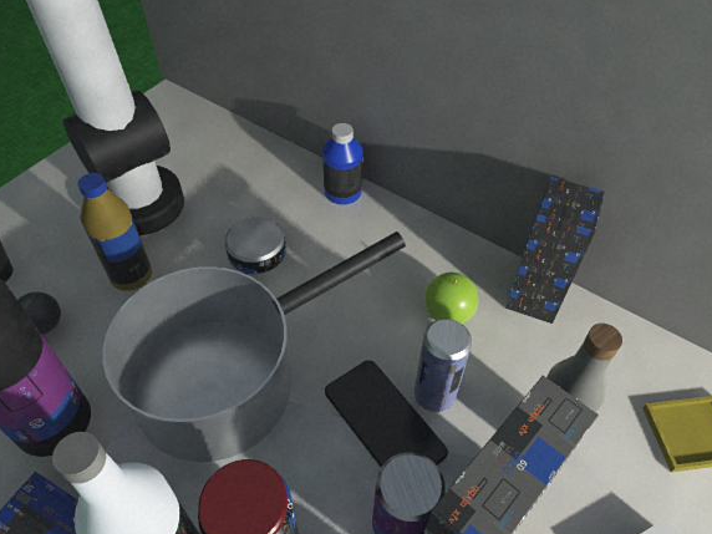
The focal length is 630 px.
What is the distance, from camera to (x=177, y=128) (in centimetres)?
110.0

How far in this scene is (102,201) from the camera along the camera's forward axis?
772 mm

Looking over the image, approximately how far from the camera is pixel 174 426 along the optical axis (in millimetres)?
653

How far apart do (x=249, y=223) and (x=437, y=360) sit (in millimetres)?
378

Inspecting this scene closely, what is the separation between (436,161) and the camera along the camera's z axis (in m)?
0.907

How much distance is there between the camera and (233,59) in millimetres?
1031

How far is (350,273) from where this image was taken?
0.750m

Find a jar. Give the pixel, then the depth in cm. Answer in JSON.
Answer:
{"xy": [249, 515], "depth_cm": 54.9}

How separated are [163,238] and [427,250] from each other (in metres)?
0.392

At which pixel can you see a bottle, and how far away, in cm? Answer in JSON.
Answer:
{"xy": [113, 234], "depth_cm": 79.8}

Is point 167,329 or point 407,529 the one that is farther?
point 167,329

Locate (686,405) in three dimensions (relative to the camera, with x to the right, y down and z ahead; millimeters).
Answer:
(411, 172, 782)

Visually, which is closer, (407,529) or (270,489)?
(270,489)

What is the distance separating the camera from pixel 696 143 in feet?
2.168

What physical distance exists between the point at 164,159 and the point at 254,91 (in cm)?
18.7

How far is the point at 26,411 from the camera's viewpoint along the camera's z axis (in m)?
0.659

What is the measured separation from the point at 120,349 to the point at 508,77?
0.554 metres

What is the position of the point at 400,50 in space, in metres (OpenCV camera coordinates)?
(0.057, -0.279, 0.815)

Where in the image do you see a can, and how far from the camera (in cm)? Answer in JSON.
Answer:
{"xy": [255, 245], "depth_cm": 89.3}
